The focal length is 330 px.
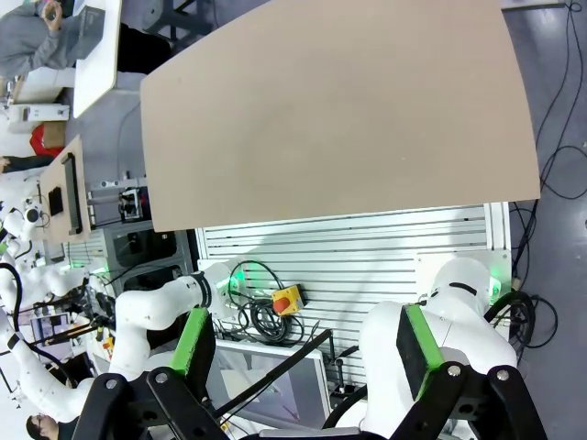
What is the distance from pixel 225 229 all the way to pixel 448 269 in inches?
29.73

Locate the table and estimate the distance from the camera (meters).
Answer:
(339, 102), 0.702 meters

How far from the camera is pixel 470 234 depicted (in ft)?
2.322

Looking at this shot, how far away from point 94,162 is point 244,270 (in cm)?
321.7

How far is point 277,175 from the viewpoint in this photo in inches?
32.42

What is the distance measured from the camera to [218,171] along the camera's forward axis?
937mm

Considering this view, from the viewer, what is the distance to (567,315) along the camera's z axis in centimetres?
111.4

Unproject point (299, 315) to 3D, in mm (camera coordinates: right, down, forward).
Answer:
(14, 284, 1022)

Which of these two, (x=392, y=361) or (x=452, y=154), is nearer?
(x=392, y=361)

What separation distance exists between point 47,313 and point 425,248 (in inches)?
105.45

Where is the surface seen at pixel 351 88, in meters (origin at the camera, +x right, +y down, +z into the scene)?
(0.124, -0.301, 0.682)

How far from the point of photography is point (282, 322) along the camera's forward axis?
3.420ft

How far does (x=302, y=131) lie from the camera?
76.5 centimetres

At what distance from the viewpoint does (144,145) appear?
1.139 m

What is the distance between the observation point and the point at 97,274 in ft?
5.762

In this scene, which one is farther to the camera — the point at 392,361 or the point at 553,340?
the point at 553,340

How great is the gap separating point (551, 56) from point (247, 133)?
52.96 inches

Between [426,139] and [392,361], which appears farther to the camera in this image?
[426,139]

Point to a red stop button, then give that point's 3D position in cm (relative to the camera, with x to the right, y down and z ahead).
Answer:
[286, 297], at (-2.5, 21.1, 96.2)
